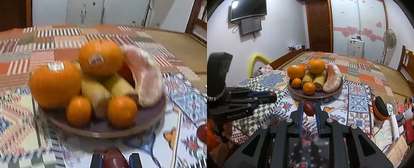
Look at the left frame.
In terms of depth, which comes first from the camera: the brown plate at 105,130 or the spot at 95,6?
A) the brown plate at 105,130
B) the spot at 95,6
A) the brown plate at 105,130
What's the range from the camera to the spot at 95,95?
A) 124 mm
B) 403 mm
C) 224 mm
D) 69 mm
C) 224 mm
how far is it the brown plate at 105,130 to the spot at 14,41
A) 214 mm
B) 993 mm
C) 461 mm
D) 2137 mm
B) 993 mm
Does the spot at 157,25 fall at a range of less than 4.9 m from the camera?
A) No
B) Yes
B) Yes
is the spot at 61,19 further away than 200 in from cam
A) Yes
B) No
B) No
